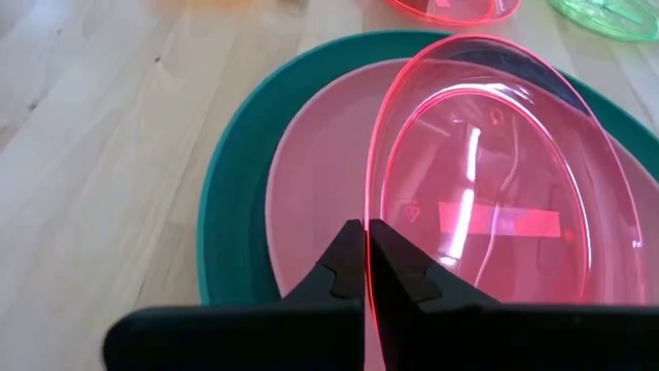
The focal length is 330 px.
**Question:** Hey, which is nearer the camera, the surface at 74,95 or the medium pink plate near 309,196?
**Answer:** The medium pink plate near 309,196.

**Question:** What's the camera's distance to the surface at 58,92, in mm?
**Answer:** 197 mm.

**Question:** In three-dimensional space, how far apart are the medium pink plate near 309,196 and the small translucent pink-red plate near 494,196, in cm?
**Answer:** 8.5 cm.

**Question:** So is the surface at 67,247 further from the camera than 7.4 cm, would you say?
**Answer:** Yes.

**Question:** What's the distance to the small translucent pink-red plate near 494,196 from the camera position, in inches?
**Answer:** 6.0 in.

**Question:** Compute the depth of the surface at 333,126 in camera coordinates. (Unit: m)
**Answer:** 0.167 m.

